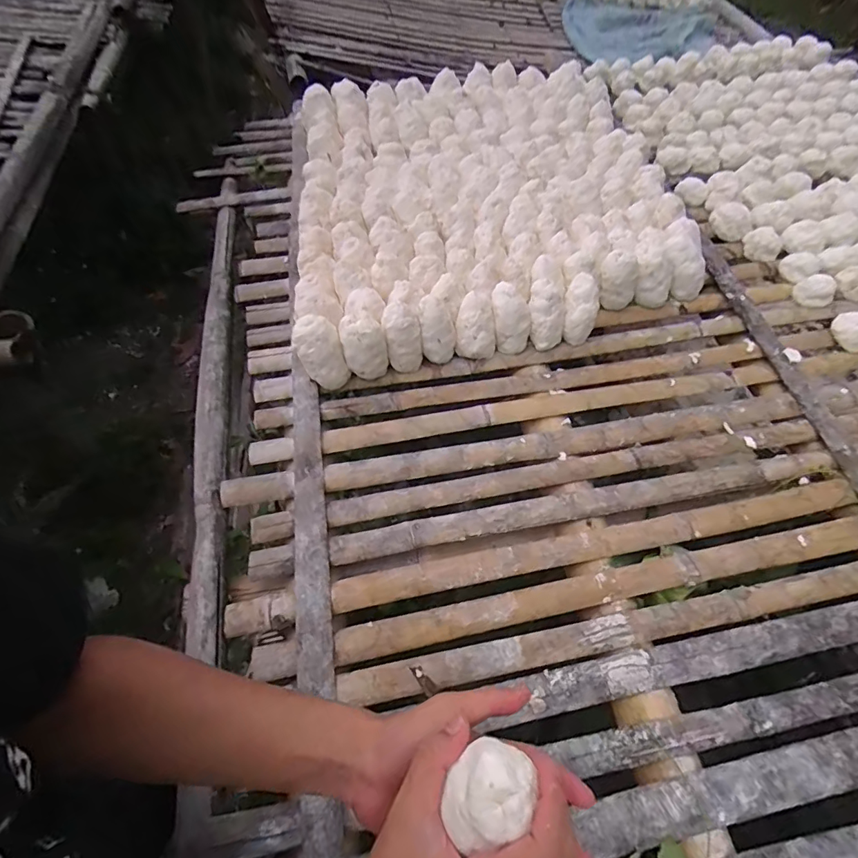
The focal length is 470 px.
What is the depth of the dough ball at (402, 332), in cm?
83.5
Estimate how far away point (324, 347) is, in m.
0.778
